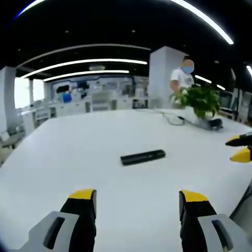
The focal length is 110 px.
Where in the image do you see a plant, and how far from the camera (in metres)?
(199, 100), 0.600 metres

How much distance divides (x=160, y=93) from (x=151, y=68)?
1.119 meters

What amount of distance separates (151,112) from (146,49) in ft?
11.605

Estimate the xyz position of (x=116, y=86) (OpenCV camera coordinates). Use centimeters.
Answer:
(-40.7, -155.8, 419.8)

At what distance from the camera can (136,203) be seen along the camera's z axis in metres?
0.189

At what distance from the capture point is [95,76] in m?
4.096

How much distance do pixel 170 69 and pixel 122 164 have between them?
323.0 cm

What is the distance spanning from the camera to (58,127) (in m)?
0.661

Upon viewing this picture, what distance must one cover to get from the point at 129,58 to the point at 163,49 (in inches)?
67.78

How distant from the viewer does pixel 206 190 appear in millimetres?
187

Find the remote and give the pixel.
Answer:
(143,156)

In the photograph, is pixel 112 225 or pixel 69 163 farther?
pixel 69 163

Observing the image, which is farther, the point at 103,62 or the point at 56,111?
the point at 103,62

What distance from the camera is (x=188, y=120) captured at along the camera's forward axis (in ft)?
2.538

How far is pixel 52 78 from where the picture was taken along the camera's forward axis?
12.116 ft

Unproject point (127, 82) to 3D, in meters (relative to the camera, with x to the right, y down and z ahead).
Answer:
(0.020, -1.756, 4.292)

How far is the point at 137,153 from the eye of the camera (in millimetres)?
377

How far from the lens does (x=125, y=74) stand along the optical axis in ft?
13.998

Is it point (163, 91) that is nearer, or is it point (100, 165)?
point (100, 165)
